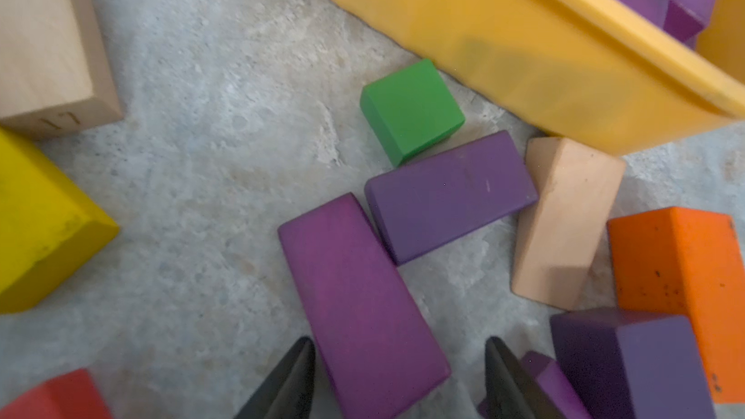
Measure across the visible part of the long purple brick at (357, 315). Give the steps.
Real size ~ 3.0 cm
Edges: (314, 337), (408, 291)
Apparent size = sqrt((408 - 314)**2 + (337 - 291)**2) = 105 px
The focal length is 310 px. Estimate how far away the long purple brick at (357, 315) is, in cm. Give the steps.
Depth = focal length * real size / apparent size = 310 * 3.0 / 105 = 8.9 cm
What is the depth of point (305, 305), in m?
0.093
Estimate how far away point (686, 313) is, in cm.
10.4
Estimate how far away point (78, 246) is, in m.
0.085
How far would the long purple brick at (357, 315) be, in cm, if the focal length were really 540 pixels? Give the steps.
Depth = focal length * real size / apparent size = 540 * 3.0 / 105 = 15.4 cm
